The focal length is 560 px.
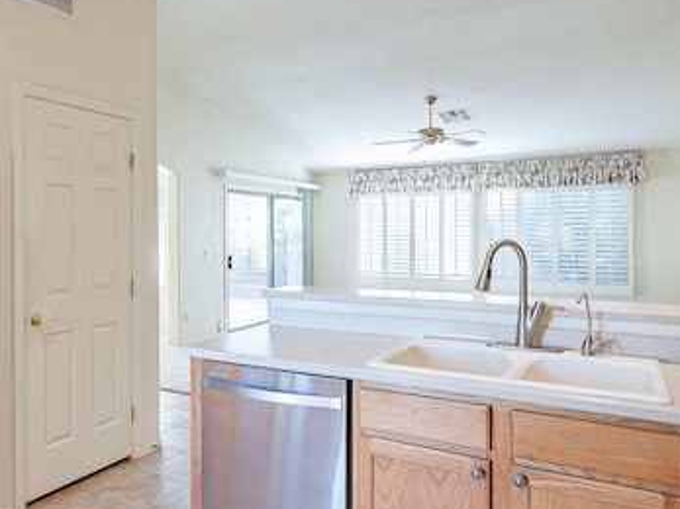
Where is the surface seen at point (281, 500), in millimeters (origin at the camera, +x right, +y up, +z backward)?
(-208, -823, -1901)

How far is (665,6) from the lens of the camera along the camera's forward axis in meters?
4.35

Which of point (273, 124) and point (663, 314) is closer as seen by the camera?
point (663, 314)

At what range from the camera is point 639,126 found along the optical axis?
6.66 meters

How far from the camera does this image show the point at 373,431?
1779mm

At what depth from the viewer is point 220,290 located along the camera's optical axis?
670 centimetres

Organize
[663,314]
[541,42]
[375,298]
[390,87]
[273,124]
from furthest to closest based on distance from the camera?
[273,124] → [390,87] → [541,42] → [375,298] → [663,314]

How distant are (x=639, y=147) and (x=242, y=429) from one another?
7.03 m

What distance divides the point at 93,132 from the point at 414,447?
217cm

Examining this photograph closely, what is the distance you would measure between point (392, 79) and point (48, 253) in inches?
154

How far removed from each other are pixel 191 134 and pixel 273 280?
260 centimetres

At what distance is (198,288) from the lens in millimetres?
6312

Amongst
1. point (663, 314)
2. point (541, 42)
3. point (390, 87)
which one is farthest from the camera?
point (390, 87)

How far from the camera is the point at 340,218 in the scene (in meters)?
9.04

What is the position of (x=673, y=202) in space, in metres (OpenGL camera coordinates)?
(4.03, 0.65, -7.34)

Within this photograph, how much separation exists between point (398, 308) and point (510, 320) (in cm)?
42

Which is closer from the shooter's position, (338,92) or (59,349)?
(59,349)

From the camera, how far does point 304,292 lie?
249cm

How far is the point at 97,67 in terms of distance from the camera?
278 cm

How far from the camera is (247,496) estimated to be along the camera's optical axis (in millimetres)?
1952

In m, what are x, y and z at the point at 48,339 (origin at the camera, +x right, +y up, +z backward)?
(-1.40, -0.41, -2.55)

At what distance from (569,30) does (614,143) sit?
306 cm

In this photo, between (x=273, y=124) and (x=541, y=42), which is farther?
(x=273, y=124)
